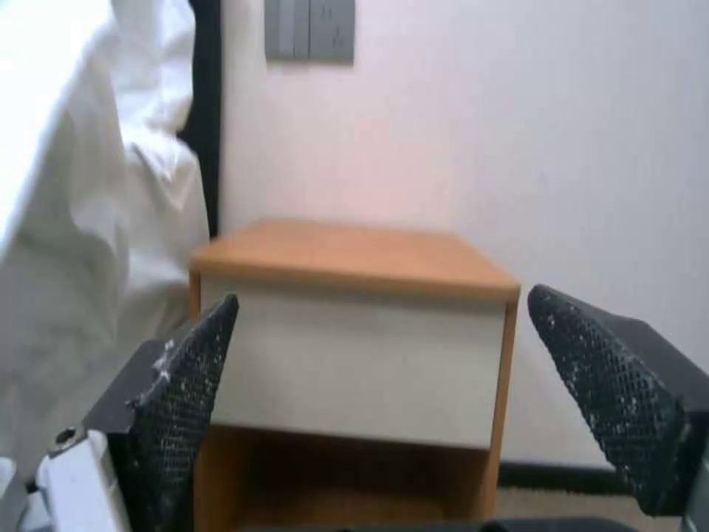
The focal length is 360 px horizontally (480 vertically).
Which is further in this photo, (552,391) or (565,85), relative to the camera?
(552,391)

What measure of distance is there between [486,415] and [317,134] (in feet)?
1.63

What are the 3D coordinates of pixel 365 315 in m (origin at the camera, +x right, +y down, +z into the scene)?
(0.011, 0.041, 0.432)

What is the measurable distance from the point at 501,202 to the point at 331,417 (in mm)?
501

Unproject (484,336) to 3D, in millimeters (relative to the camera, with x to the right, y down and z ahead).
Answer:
(154, 60, 434)

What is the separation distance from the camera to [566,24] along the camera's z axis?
672mm

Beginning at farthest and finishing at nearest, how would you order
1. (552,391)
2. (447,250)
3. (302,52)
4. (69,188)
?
1. (552,391)
2. (302,52)
3. (447,250)
4. (69,188)

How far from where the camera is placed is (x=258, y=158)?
0.73m

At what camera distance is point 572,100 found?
702 mm

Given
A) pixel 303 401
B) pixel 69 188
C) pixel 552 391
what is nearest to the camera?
pixel 69 188

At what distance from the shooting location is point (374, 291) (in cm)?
42.5

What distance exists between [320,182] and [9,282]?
21.98 inches

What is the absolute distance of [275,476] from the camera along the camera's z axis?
69.7 cm

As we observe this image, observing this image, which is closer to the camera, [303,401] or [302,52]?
[303,401]

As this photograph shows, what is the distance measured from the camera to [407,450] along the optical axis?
79.3cm

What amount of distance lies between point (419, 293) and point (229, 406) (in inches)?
10.33

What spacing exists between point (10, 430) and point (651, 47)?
98.5 centimetres

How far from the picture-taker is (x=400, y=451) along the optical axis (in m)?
0.79

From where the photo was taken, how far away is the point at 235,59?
69.7cm

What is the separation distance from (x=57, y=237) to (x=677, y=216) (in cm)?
100.1

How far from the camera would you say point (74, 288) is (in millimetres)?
257

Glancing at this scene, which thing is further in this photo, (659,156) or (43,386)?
(659,156)

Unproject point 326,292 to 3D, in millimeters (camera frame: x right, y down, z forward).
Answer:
(-36, 20, 427)
